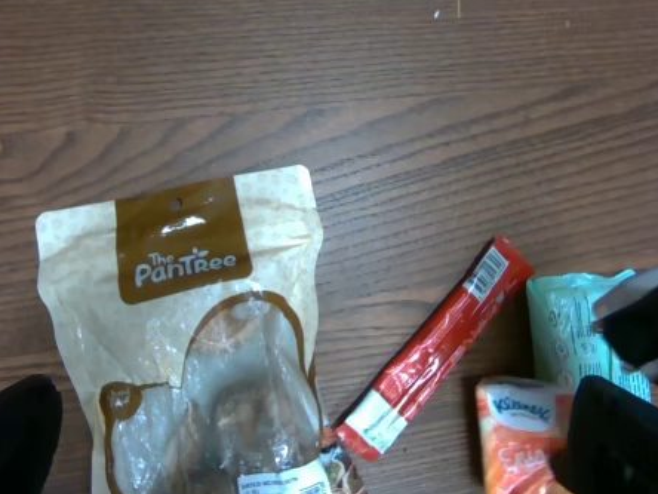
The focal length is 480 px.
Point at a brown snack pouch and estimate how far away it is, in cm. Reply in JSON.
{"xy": [177, 281], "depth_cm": 25.3}
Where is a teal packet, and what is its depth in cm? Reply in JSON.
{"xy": [575, 355], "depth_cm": 28.7}
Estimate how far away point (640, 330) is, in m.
0.20
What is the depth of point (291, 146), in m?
0.30
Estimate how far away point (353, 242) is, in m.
0.30
